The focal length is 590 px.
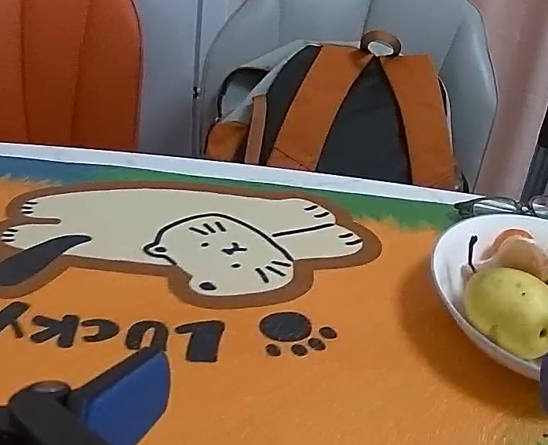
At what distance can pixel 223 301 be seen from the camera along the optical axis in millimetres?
432

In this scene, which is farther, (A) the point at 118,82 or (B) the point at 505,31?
(B) the point at 505,31

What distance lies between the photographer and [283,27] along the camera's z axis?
92.3 cm

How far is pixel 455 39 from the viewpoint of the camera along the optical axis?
2.849ft

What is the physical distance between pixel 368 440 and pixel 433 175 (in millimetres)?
526

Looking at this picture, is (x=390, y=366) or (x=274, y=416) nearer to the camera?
(x=274, y=416)

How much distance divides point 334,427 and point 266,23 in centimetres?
73.5

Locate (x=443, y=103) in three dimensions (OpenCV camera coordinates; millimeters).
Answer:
(247, -175, 819)

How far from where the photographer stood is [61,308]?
0.408 m

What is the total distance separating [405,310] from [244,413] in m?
0.160

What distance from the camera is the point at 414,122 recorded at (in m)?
0.807

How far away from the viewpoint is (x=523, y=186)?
175.7 centimetres

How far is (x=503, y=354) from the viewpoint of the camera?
347 millimetres

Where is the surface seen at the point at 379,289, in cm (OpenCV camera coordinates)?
(8.3, 5.4, 45.7)

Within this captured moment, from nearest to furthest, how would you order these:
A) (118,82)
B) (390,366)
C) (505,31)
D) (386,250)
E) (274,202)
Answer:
1. (390,366)
2. (386,250)
3. (274,202)
4. (118,82)
5. (505,31)

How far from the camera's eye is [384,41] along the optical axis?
0.831m

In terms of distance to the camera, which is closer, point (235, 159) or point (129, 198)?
point (129, 198)

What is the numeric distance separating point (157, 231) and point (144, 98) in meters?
0.746

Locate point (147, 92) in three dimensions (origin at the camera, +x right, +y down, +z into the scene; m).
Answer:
(-0.265, -0.267, 1.174)

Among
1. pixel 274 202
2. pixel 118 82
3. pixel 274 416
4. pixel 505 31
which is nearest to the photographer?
pixel 274 416

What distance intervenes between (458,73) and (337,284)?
0.543m

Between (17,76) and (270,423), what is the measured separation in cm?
92.9

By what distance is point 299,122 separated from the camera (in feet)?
2.663
